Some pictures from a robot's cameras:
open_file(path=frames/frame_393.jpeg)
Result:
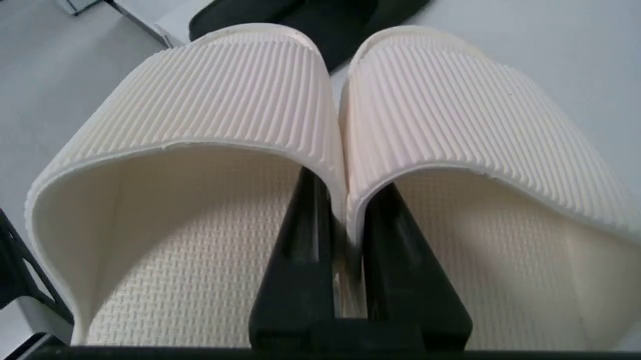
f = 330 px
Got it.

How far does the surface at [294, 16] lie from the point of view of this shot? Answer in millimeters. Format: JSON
{"estimate_mm": 367}
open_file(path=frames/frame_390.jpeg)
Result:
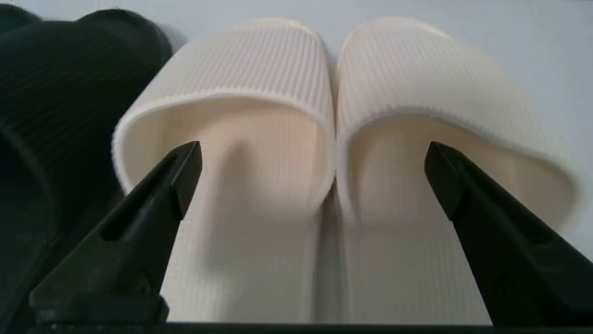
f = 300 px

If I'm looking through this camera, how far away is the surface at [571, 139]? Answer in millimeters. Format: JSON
{"estimate_mm": 177}
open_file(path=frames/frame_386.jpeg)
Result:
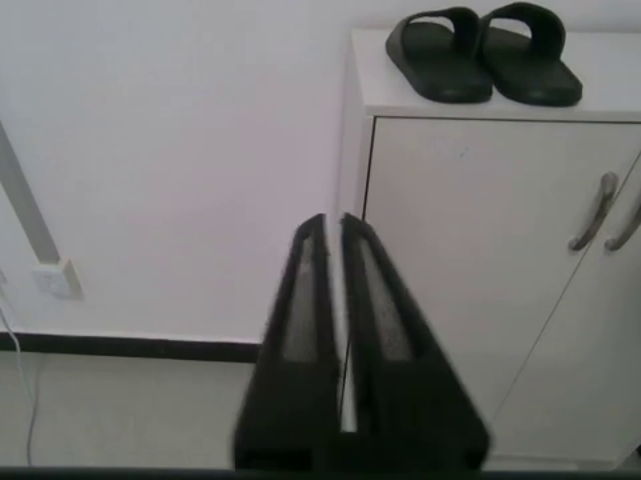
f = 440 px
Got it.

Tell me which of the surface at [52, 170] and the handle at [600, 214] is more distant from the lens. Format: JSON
{"estimate": "surface at [52, 170]"}
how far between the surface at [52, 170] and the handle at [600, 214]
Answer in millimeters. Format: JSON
{"estimate_mm": 658}
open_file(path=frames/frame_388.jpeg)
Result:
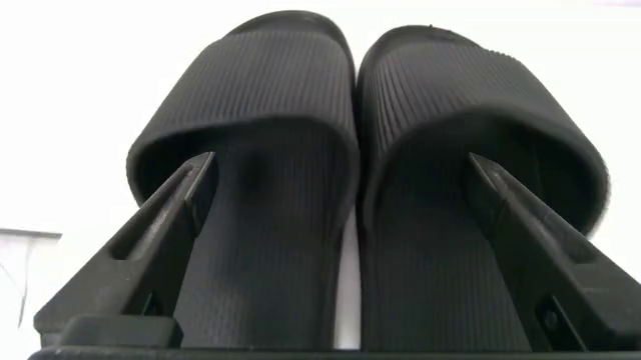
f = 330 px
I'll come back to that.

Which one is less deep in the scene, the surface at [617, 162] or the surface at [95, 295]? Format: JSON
{"estimate": "surface at [95, 295]"}
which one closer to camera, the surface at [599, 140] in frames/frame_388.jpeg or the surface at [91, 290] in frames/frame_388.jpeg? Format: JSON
{"estimate": "surface at [91, 290] in frames/frame_388.jpeg"}
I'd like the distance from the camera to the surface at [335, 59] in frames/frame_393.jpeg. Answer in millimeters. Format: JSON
{"estimate_mm": 334}
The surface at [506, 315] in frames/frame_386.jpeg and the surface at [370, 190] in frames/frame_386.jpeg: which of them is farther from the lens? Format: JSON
{"estimate": "surface at [506, 315] in frames/frame_386.jpeg"}
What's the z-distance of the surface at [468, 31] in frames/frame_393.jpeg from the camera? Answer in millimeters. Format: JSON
{"estimate_mm": 312}
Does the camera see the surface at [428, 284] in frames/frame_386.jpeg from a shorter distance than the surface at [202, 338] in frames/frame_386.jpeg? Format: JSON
{"estimate": true}
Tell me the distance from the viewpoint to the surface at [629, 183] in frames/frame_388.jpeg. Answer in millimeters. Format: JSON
{"estimate_mm": 161}
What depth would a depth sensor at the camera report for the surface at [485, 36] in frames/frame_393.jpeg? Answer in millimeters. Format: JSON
{"estimate_mm": 304}
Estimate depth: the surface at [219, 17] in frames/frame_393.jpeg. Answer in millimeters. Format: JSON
{"estimate_mm": 341}
